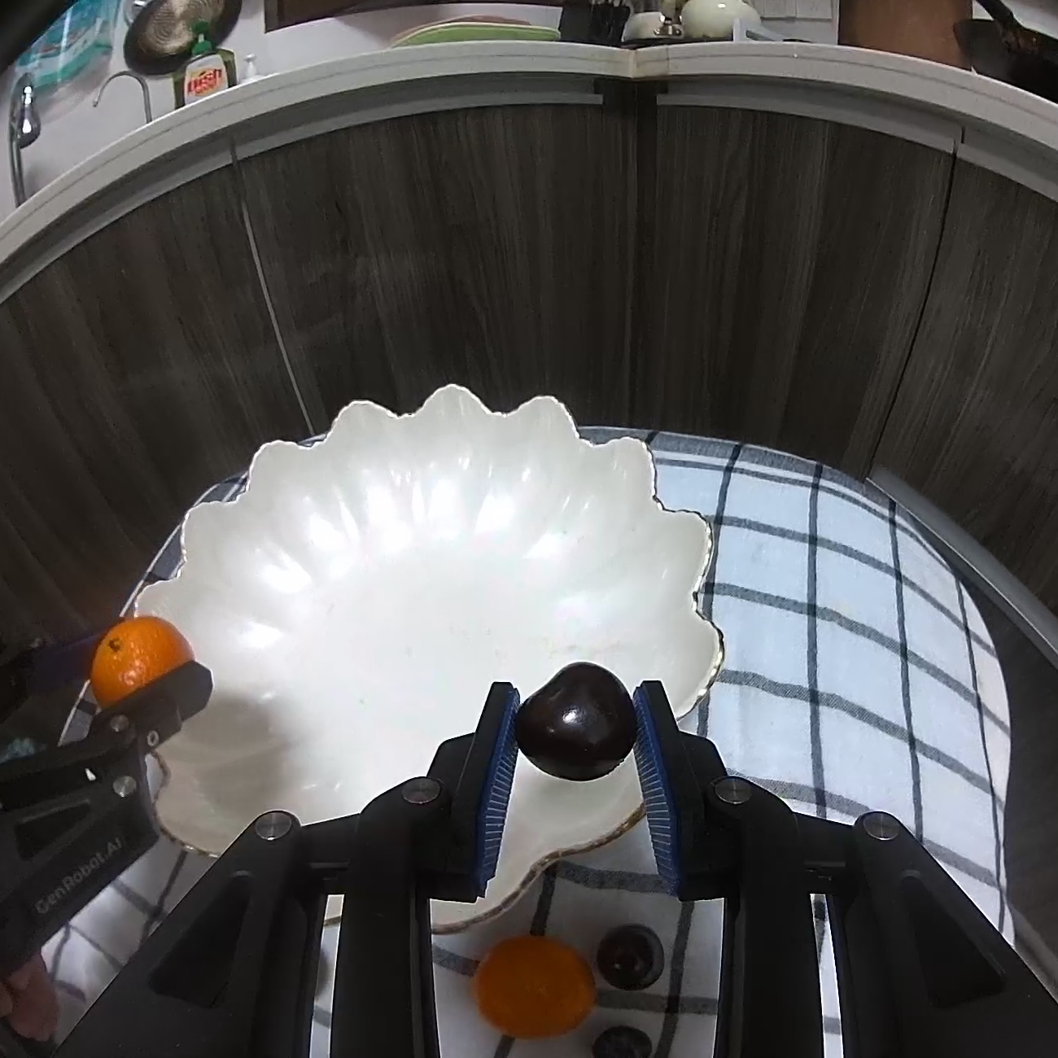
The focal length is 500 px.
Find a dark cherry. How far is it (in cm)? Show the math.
Location: (574, 729)
Opposite edges: (535, 764), (624, 687)
Apparent size = sqrt((624 - 535)^2 + (764 - 687)^2) = 118 px
Actual size: about 2.7 cm
Distance = focal length * actual size / apparent size = 500 * 2.7 / 118 = 11.4 cm
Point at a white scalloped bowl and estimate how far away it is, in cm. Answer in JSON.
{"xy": [389, 567], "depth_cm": 28.3}
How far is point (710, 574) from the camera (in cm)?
27.8
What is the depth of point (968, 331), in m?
0.27
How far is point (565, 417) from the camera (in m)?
0.27
